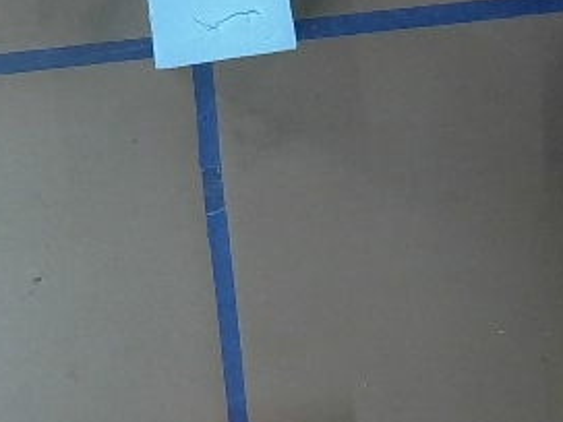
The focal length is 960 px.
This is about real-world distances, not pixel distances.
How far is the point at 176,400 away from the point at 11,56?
19.3 centimetres

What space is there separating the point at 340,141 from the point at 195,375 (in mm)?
141

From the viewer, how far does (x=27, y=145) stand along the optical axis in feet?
1.535

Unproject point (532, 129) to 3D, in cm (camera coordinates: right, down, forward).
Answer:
(12.3, -4.0, 48.2)

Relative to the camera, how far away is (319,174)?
1.575ft

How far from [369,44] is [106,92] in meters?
0.130

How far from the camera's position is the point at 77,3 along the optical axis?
17.96 inches

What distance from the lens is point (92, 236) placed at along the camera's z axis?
1.571 ft

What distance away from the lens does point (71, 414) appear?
496 millimetres

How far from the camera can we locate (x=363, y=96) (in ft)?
1.554

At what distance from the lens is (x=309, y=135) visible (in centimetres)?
47.6

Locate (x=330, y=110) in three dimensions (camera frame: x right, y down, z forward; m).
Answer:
(0.024, -0.049, 0.474)

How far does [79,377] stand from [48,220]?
0.084 m

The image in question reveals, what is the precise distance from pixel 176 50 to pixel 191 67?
61mm

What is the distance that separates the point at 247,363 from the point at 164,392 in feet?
0.149

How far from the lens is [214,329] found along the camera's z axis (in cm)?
49.2

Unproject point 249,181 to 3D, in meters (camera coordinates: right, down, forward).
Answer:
(-0.016, -0.015, 0.478)

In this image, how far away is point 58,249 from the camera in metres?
0.479
